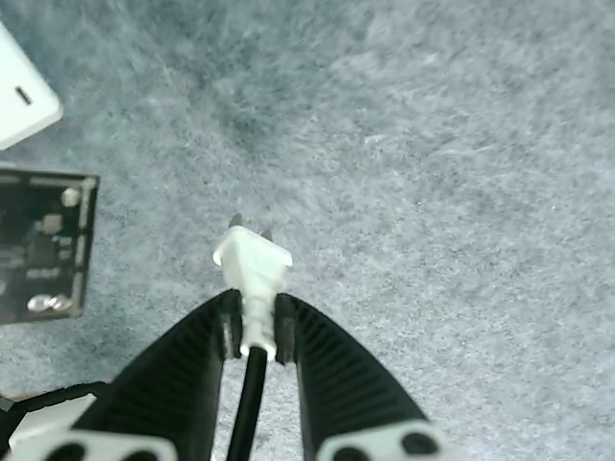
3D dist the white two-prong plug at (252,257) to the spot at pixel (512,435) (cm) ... 21.2
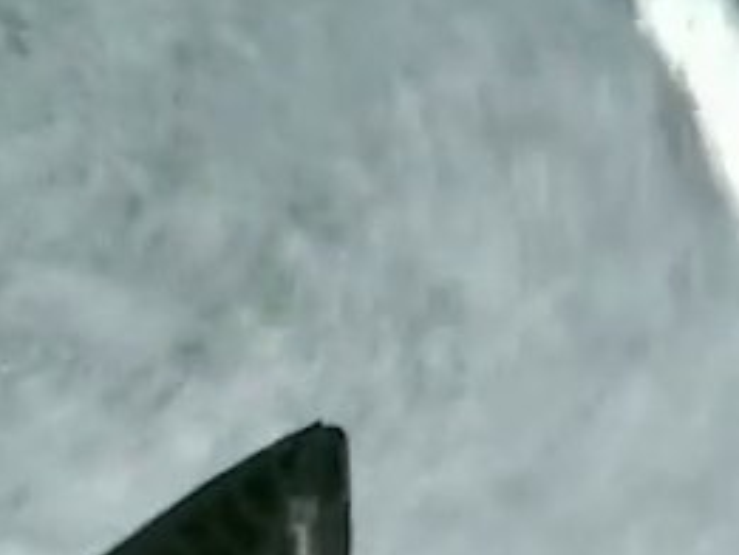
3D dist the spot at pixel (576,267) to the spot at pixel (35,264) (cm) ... 8.0
